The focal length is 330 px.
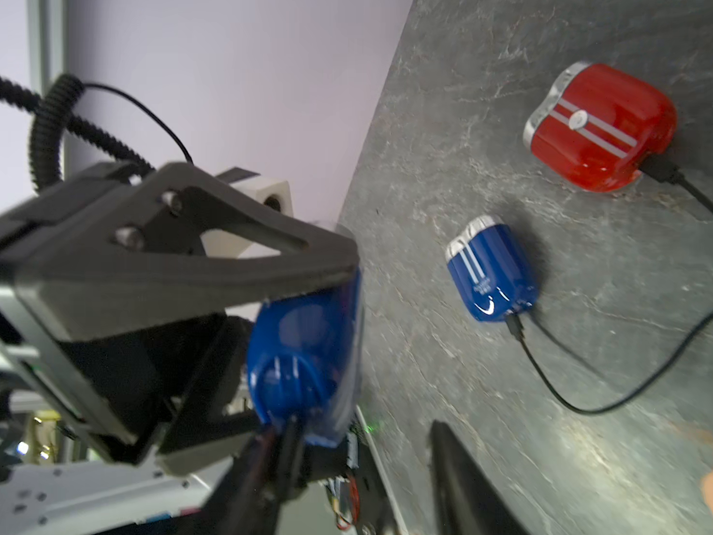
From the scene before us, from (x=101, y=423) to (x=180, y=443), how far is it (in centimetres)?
2.7

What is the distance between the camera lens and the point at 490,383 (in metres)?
0.257

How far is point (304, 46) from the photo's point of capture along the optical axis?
0.447m

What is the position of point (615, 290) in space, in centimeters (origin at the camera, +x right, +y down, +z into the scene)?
(15.1, 1.3, 19.3)

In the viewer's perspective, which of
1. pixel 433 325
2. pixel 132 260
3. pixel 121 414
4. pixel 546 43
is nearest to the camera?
pixel 132 260

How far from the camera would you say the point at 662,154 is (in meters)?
0.178

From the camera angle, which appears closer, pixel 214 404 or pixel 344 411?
pixel 344 411

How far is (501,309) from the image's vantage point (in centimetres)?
22.7

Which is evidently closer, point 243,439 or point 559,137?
point 243,439

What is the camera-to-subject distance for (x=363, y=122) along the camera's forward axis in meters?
0.523

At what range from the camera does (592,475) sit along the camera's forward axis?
19.4 cm

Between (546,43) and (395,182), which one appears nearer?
(546,43)

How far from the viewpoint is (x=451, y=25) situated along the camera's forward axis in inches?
13.41

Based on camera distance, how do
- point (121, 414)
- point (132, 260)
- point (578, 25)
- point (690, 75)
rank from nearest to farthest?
1. point (132, 260)
2. point (121, 414)
3. point (690, 75)
4. point (578, 25)

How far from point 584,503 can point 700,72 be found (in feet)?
0.750

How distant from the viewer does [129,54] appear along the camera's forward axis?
389mm

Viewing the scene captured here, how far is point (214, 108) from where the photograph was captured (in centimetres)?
44.9

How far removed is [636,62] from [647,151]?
65 mm

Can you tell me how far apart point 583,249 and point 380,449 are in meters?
0.288

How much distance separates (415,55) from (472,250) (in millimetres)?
275

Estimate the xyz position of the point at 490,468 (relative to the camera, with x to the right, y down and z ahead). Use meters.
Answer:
(0.100, 0.141, 0.251)

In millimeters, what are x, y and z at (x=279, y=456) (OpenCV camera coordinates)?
(-19, 44, 82)

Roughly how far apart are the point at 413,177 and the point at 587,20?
0.188 metres
